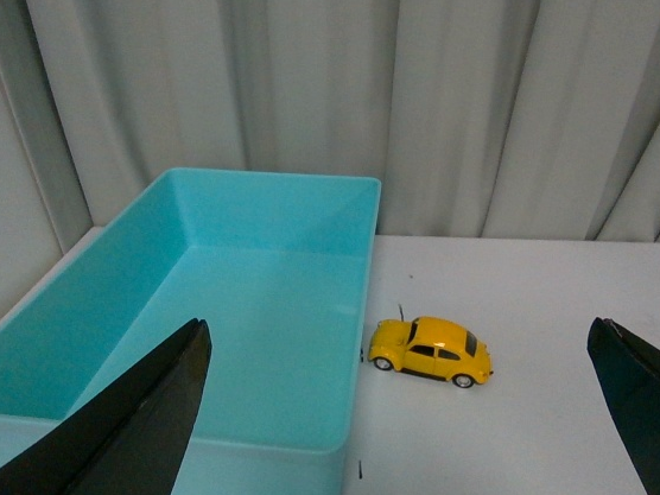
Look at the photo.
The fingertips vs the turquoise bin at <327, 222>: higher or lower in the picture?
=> lower
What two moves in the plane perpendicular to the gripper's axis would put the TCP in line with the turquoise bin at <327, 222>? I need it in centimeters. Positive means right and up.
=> (-3.4, -19.9)
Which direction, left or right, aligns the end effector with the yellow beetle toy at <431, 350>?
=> right
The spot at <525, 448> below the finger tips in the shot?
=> yes
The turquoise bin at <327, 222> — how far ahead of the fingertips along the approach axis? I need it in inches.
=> 15.3
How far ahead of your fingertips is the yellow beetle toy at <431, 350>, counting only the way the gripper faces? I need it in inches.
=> 8.3
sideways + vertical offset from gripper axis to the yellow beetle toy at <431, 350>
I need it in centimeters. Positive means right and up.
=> (6.0, -22.1)
